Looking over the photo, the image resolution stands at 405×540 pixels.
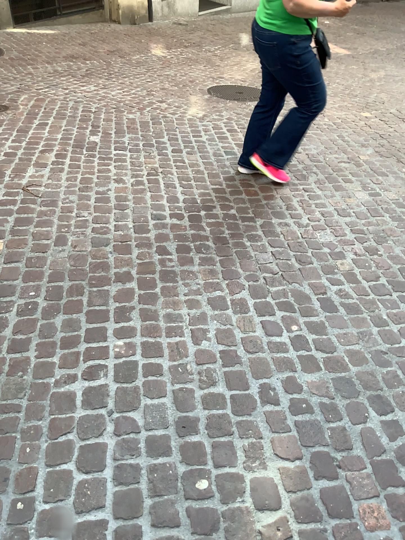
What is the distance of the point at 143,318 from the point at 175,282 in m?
0.28

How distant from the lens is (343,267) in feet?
7.82

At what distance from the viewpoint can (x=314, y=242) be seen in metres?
2.54

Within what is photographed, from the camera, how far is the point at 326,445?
1556mm

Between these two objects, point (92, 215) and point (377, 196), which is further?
point (377, 196)

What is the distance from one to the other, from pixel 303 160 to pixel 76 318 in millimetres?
2295

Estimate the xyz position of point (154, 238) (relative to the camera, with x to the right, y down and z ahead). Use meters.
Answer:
(-0.27, -0.16, 2.44)

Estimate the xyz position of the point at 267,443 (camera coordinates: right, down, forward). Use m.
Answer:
(0.22, 0.60, 1.54)

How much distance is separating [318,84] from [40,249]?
6.04 feet

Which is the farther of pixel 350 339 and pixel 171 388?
pixel 350 339

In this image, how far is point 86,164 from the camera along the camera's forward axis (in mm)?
3049

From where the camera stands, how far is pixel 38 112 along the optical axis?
3.87m

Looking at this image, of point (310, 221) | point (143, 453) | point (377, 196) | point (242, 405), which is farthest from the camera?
point (377, 196)

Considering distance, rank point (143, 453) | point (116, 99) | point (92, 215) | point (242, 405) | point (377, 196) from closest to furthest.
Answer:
point (143, 453)
point (242, 405)
point (92, 215)
point (377, 196)
point (116, 99)

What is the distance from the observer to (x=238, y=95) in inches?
190

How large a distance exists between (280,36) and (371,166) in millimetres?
1468

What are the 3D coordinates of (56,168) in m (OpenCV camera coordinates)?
(-0.97, -0.66, 2.96)

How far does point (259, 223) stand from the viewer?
8.70 ft

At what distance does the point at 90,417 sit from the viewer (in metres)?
1.58

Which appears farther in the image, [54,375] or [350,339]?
[350,339]

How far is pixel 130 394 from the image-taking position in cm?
166

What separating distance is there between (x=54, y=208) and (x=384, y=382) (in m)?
1.93

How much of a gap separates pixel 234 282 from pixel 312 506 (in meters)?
1.07
